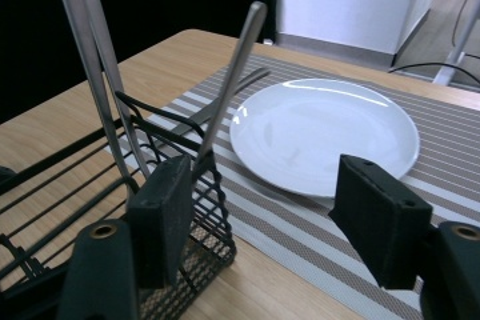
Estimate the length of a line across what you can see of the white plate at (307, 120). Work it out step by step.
Physical size ≈ 19.8 cm
Edge pixels: (230, 126), (418, 150)
Apparent size = sqrt((418 - 230)^2 + (150 - 126)^2) = 190 px
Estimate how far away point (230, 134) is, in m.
0.33
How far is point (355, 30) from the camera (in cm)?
162.6
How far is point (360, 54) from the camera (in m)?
1.68
